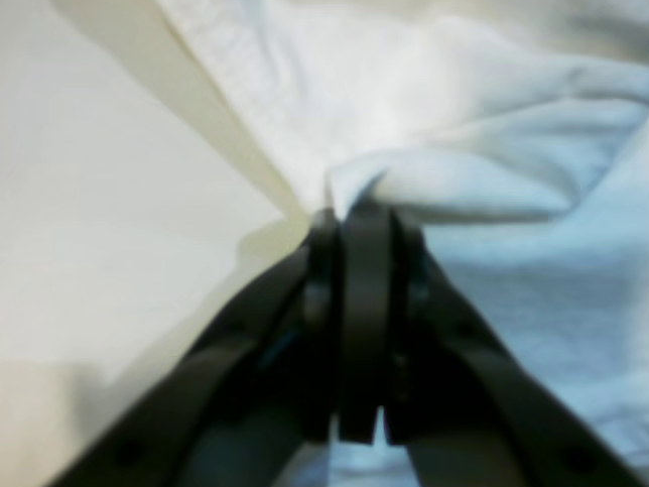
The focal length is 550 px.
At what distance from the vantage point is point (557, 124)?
129 mm

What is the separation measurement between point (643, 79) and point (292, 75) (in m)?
0.087

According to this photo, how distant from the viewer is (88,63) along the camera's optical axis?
5.51 inches

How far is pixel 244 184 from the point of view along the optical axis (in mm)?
141

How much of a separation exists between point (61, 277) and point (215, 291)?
0.116ft

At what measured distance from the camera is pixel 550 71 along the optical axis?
0.131 m

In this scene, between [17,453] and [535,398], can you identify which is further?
[17,453]

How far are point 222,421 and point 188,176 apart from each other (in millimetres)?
81

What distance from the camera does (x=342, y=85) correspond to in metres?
0.132

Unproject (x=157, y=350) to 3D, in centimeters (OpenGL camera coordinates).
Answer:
(-4.0, -2.6, -13.6)

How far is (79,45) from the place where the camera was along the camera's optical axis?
14.0cm

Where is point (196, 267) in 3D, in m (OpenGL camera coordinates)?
(-0.031, -0.006, -0.138)

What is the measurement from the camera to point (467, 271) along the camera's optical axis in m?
0.130

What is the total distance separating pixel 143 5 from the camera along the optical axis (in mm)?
142

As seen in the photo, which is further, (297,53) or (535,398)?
(297,53)

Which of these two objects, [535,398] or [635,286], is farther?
[635,286]

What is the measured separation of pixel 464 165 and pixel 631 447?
0.082 metres

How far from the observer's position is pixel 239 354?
82mm

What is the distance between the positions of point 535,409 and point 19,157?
0.416 ft

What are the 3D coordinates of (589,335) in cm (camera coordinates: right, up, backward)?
(6.6, -2.3, -13.1)

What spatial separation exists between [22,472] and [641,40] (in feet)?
0.599
